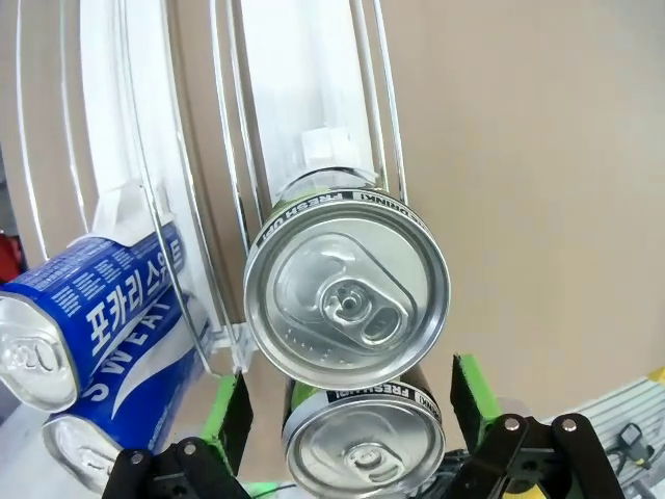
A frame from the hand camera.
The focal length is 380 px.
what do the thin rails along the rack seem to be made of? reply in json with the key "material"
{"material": "metal"}
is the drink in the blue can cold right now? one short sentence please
can't tell how cold it is from a photo.
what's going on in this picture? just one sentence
a gripper with black and green fingers is reaching toward drink cans held in a wire-railed rack, with blue cans on the left and two more cans in the middle showing their silver tops.
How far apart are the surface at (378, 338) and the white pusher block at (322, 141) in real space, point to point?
approximately 142 millimetres
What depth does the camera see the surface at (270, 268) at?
approximately 114 millimetres
